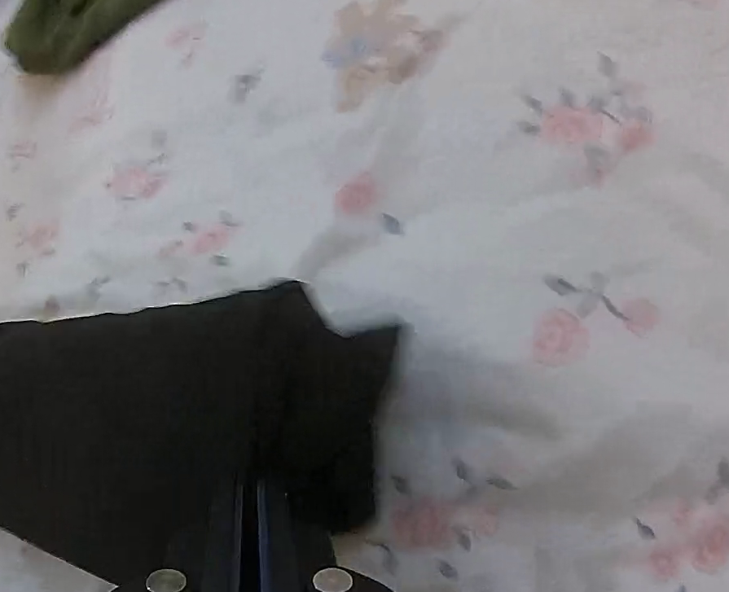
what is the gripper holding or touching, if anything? looks like it's at the black cloth
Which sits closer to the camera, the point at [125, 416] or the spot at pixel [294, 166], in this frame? The nearer one is the point at [125, 416].
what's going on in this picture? a dark gripper is reaching over a black piece of cloth lying on a white sheet with pink flowers, and a bit of green fabric shows in the top left corner.
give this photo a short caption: a gripper over a piece of black fabric on a white floral sheet.
